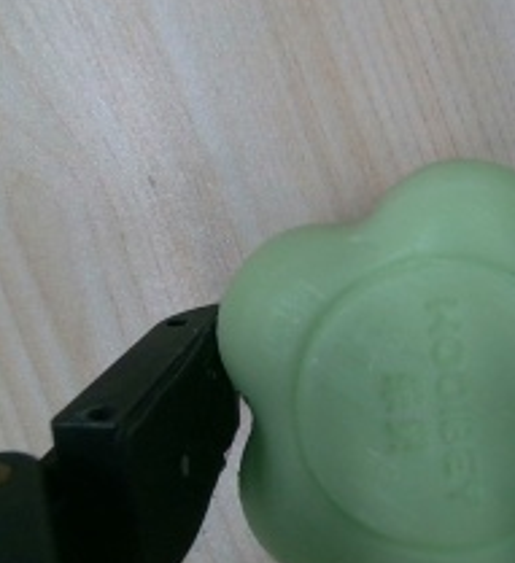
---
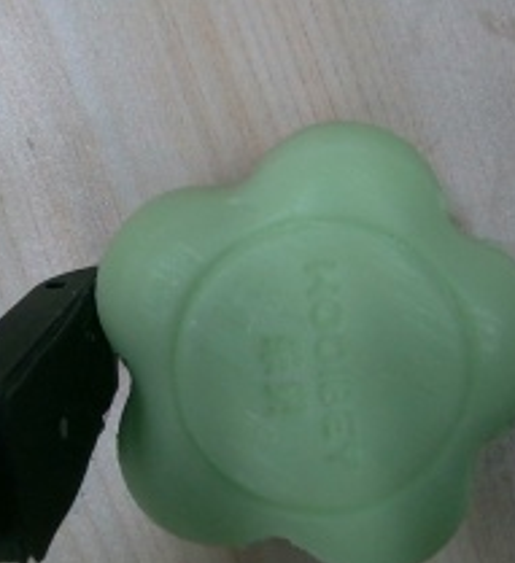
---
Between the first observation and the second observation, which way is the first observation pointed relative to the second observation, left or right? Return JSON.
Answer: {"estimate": "left"}
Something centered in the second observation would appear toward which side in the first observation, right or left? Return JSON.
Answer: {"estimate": "right"}
